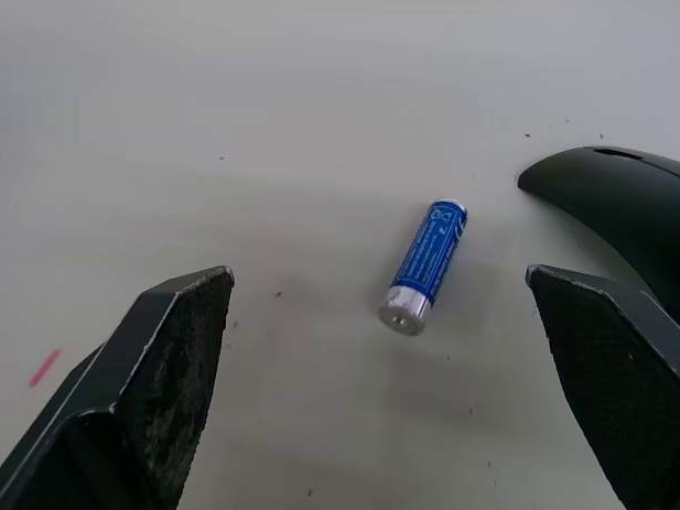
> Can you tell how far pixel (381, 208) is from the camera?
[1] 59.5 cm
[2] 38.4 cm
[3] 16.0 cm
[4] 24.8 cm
[3] 16.0 cm
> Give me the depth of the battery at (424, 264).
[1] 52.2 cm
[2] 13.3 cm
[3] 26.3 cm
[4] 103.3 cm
[2] 13.3 cm
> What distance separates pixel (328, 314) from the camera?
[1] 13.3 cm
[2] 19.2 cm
[1] 13.3 cm
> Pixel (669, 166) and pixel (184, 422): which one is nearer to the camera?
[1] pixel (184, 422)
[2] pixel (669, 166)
[1] pixel (184, 422)
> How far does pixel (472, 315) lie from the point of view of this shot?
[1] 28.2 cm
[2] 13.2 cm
[2] 13.2 cm
